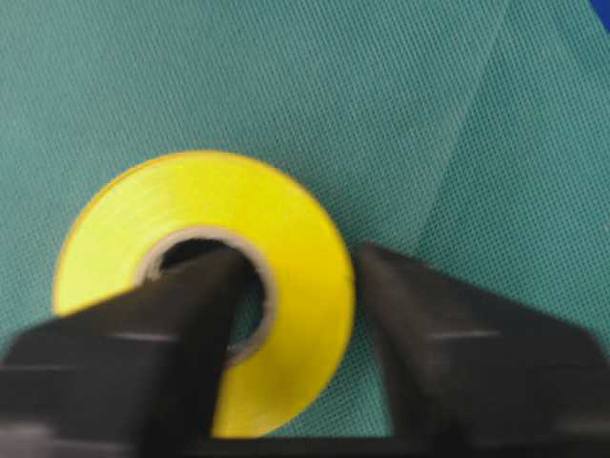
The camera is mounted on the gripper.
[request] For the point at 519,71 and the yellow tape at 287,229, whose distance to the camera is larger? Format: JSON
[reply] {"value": "point at 519,71"}
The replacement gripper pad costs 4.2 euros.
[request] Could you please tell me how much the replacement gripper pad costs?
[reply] 4.2 euros
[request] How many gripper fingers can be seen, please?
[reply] Two gripper fingers can be seen.
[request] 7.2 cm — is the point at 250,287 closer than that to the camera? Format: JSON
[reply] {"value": false}
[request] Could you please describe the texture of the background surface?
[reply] Fine, woven-looking texture
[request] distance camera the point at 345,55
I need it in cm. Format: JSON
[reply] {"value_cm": 17.3}
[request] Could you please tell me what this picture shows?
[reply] A roll of yellow tape lies on a green cloth-like surface, with the blurry dark fingers of a gripper in front and a bit of something blue in the top right corner.
